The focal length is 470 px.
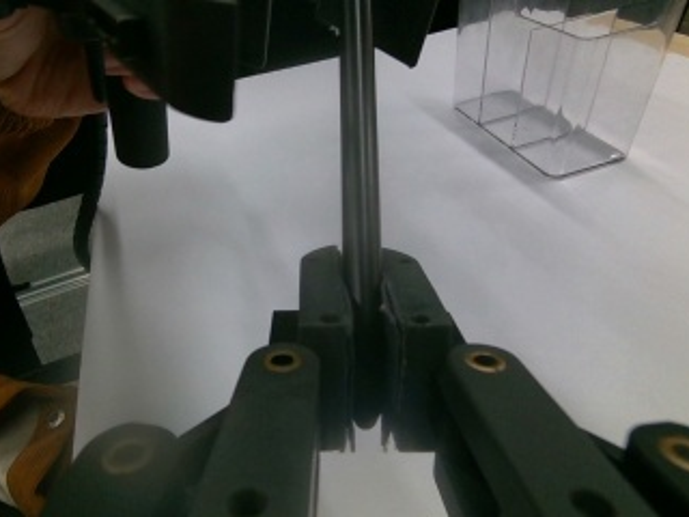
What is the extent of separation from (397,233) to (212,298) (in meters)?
0.11

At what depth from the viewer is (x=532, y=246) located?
0.851 ft

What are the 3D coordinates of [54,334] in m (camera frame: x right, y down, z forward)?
(-0.744, 0.196, 1.148)

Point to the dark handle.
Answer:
(358, 162)

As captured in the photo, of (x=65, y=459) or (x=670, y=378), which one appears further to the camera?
(x=65, y=459)

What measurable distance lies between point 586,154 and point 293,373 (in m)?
0.29

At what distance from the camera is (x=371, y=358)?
86 millimetres

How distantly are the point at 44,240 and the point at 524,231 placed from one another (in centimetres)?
164.8

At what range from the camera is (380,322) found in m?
0.09

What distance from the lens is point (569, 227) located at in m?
0.27

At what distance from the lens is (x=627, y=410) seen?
18.7cm

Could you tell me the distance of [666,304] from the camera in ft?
0.73

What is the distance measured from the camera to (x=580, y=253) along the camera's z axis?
0.828 feet

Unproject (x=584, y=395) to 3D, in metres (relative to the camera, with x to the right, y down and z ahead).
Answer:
(0.096, 0.055, 0.193)

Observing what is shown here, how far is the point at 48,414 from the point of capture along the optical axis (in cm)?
27.6

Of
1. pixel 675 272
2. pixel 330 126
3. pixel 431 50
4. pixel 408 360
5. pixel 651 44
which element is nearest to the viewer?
pixel 408 360

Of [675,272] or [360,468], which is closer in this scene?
[360,468]

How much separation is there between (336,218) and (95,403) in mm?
167
